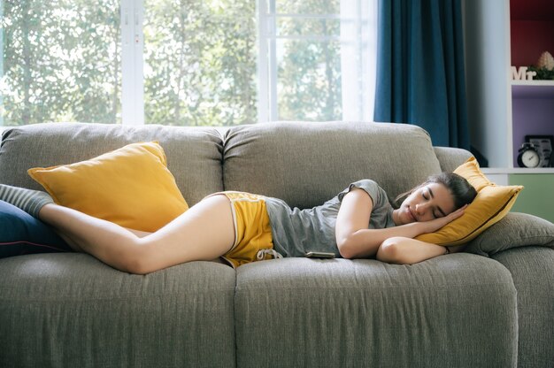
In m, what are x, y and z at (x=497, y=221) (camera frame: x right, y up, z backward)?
(0.70, -0.12, -1.83)

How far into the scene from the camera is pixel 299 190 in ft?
7.23

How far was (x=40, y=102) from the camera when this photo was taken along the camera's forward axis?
127 inches

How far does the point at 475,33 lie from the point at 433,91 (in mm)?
493

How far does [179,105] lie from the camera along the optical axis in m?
3.39

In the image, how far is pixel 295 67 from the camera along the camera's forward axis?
346cm

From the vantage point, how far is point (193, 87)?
340cm

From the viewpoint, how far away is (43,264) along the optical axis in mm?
1571

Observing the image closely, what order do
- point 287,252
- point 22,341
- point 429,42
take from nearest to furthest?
1. point 22,341
2. point 287,252
3. point 429,42

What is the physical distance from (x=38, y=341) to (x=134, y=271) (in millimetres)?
287

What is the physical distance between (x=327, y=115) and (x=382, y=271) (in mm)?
1985

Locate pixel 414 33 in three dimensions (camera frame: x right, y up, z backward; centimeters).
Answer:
(79, 87, -331)

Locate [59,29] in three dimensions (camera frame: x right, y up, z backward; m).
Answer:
(-1.23, 0.87, -3.25)

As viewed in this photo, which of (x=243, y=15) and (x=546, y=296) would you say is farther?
(x=243, y=15)

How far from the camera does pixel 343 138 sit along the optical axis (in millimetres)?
2299

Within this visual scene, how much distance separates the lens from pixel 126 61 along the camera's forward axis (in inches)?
130

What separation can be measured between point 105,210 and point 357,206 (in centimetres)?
83

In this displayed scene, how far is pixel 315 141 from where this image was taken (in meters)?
2.28

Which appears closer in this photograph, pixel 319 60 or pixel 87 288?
pixel 87 288

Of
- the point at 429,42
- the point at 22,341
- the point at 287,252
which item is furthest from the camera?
the point at 429,42

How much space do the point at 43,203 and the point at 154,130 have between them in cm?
65

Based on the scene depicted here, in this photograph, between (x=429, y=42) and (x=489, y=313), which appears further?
(x=429, y=42)

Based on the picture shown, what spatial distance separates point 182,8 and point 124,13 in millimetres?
339
